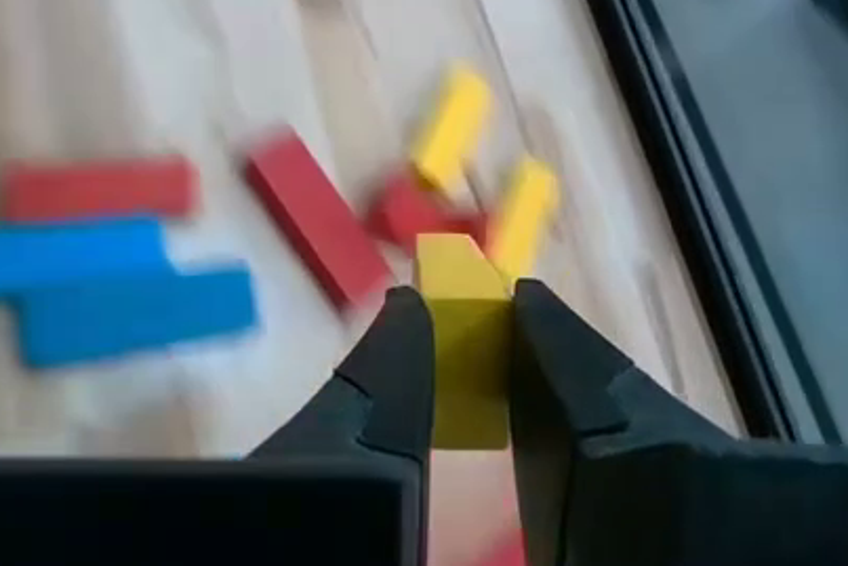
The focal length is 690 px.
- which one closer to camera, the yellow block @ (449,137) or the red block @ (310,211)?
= red block
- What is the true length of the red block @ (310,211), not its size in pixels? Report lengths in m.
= 0.086
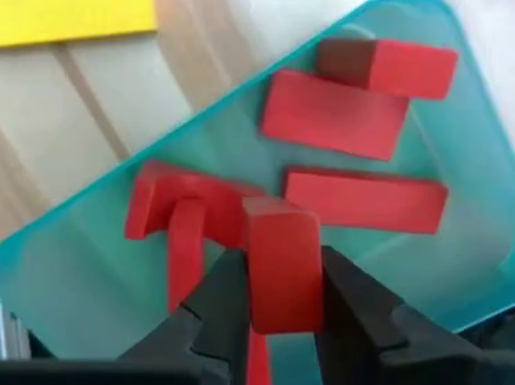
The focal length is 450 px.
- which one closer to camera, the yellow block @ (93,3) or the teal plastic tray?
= yellow block
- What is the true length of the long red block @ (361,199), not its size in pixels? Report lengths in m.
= 0.075
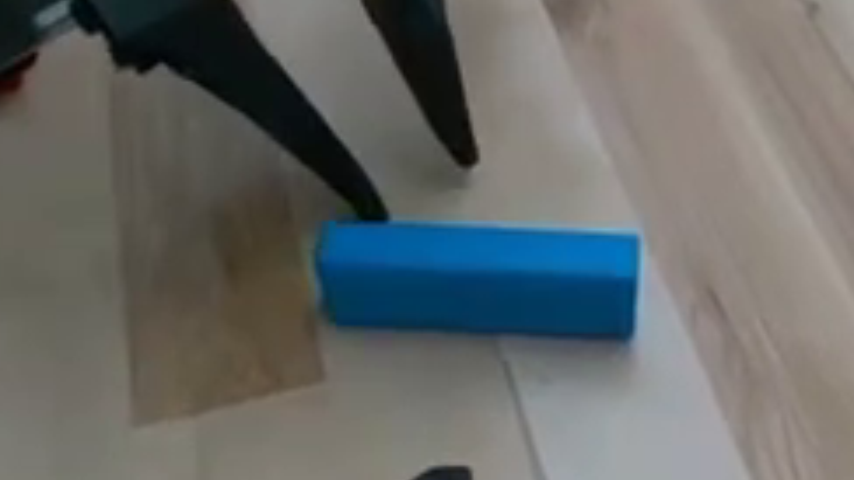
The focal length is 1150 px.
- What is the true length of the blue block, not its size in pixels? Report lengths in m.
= 0.076
